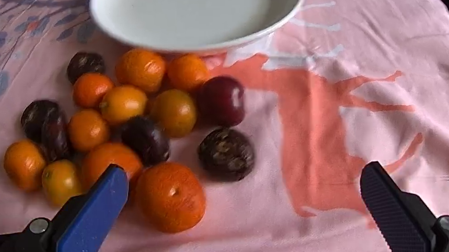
<question>How about the red plum @ x=221, y=101, does it exceed 0.078 m across?</question>
<answer>nope</answer>
<question>Tell me the distance between the empty white plate @ x=195, y=2 and the red plum @ x=221, y=101. Reply in plain English.</question>
<answer>0.170 m or so.</answer>
<question>So how far away from us is the empty white plate @ x=195, y=2 in this picture? Reply in plain English.</question>
<answer>About 0.322 m.</answer>
